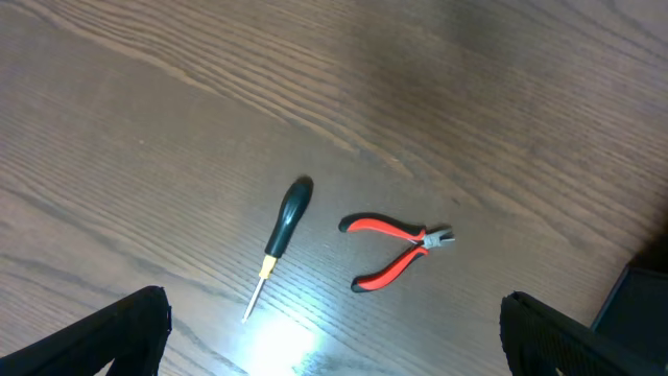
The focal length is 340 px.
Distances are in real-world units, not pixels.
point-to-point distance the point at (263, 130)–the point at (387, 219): 15.7 centimeters
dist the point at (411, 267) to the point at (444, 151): 11.9 centimeters
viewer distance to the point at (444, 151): 33.7 centimeters
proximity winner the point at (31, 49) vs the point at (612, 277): the point at (612, 277)
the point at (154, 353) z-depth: 8.9 centimeters
